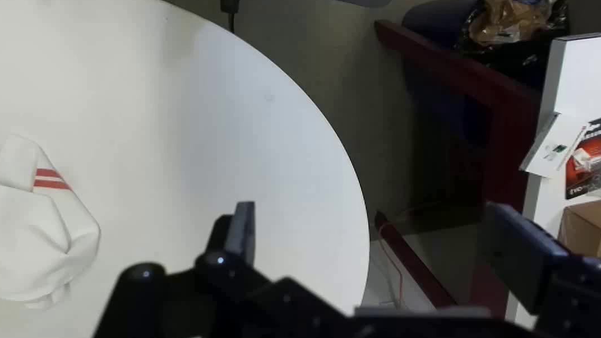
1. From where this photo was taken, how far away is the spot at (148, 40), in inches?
~15.4 inches
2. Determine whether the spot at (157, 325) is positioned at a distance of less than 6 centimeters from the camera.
no
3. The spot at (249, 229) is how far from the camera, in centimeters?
~13.7 centimeters
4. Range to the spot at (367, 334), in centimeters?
~8.2 centimeters
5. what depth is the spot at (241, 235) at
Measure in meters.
~0.129 meters
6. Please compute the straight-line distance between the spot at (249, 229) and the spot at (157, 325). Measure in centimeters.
~5.2 centimeters
